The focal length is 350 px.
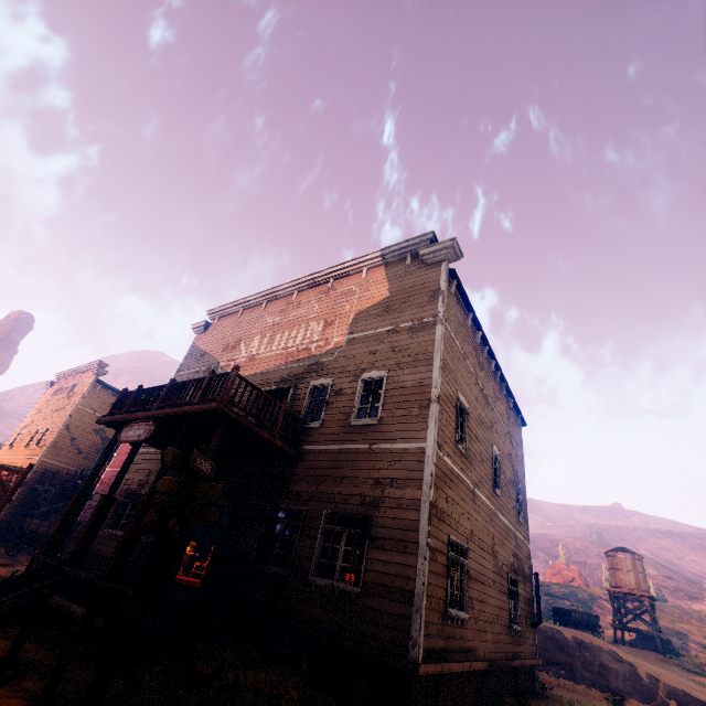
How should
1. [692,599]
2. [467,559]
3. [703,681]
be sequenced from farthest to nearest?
1. [692,599]
2. [703,681]
3. [467,559]

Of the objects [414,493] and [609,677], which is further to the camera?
[609,677]

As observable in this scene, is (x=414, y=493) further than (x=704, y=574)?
No

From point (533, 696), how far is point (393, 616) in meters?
10.6

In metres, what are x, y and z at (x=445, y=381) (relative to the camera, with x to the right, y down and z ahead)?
(2.58, 0.79, 9.88)

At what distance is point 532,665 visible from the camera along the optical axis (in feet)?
44.6

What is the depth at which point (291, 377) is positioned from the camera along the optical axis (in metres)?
12.7

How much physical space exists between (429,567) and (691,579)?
89.0 m

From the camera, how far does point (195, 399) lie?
906 centimetres

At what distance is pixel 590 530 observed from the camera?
78.9 m

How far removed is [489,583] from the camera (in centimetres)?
1034

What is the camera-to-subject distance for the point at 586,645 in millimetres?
18156

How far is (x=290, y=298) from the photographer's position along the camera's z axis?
16.1 m

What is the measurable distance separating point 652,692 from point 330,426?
19.7m

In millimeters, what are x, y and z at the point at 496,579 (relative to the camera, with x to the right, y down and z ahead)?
(4502, 7089, 11039)

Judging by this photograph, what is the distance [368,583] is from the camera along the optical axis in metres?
7.39

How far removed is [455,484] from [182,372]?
559 inches

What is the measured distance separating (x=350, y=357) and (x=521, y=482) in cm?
1136

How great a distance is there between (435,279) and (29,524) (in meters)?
22.5

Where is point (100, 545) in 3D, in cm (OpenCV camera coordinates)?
(-933, 712, 1306)

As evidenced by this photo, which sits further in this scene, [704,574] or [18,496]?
[704,574]

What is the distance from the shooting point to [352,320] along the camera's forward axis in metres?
12.8

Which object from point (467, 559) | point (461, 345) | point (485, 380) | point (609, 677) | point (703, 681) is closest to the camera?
point (467, 559)
